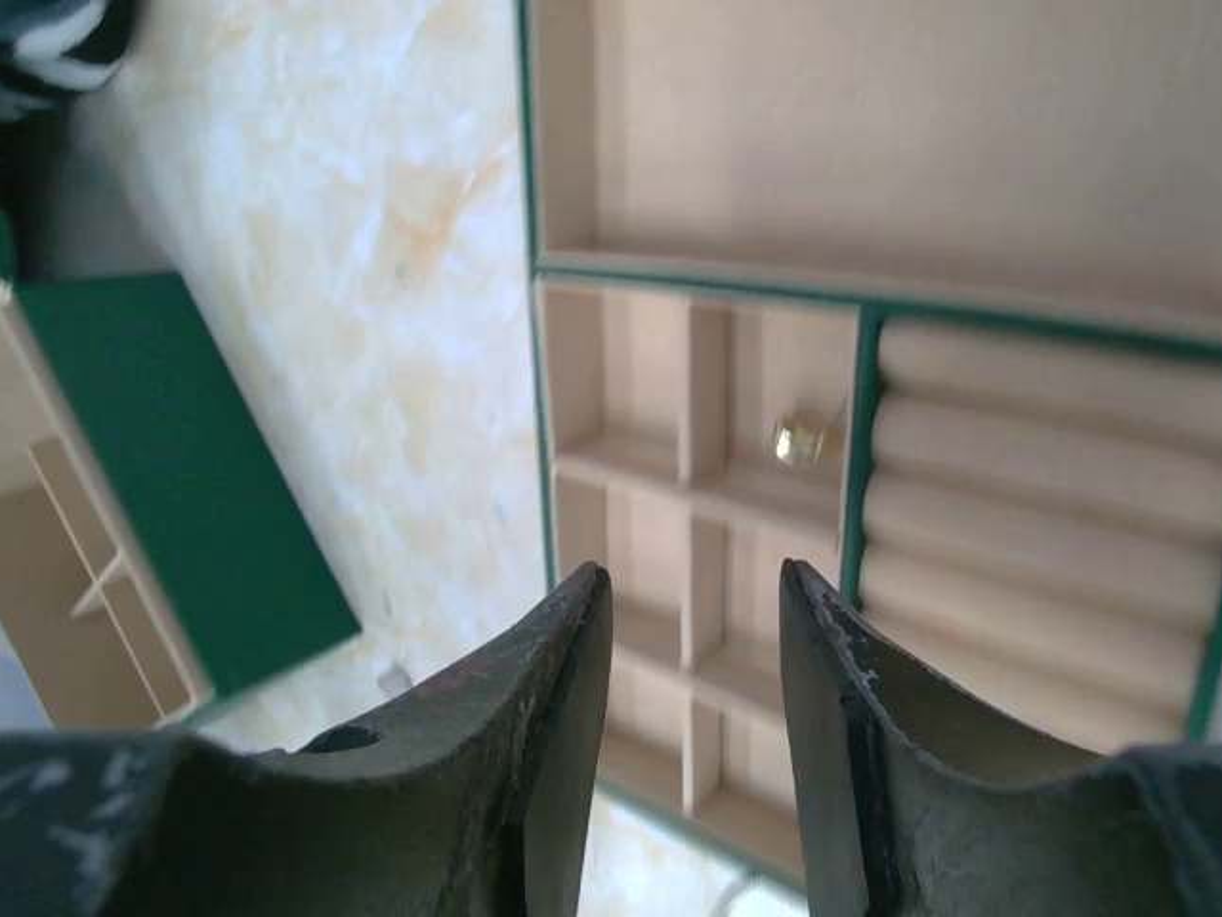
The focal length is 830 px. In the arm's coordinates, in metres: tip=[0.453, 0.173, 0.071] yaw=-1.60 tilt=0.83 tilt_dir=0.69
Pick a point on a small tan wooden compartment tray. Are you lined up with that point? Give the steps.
Small tan wooden compartment tray: at (1056, 157)
Going straight down, the gripper lands at: (792, 523)
Offset right in the picture ≈ 0.042 m
Offset up in the picture ≈ 0.073 m
Picture right, in the arm's axes = (cos(yaw), sin(yaw)) = (cos(-1.60), sin(-1.60)) = (-0.029, -1.000)
Picture up, in the arm's axes = (-sin(yaw), cos(yaw)) = (1.000, -0.029)
Move = offset right × picture right + offset up × picture up = 0.042 × (-0.029, -1.000) + 0.073 × (1.000, -0.029) = (0.072, -0.044) m
New position = tip + move = (0.453, 0.173) + (0.072, -0.044) = (0.525, 0.129) m
Length of the move = √(0.072² + (-0.044)²) = 0.084 m
Lined up (within 0.02 m)? 0.084 ≥ 0.02, so no
